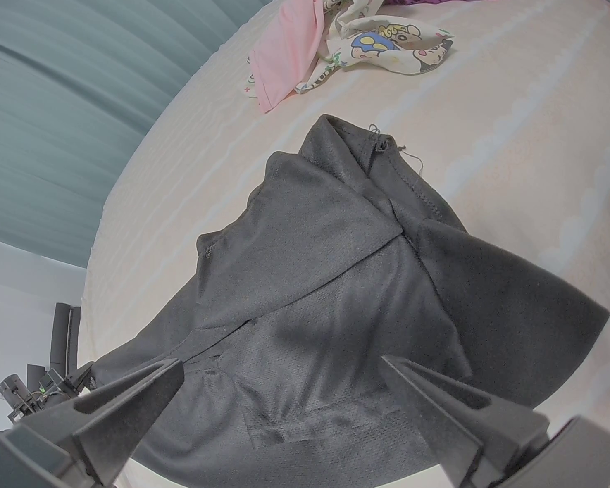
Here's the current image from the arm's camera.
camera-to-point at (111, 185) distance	49.7 inches
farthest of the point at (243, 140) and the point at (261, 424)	the point at (243, 140)
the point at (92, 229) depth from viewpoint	56.0 inches
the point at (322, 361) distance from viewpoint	4.5 inches
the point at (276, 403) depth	4.5 inches
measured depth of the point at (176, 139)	17.8 inches
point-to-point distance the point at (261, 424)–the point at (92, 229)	93.2 inches
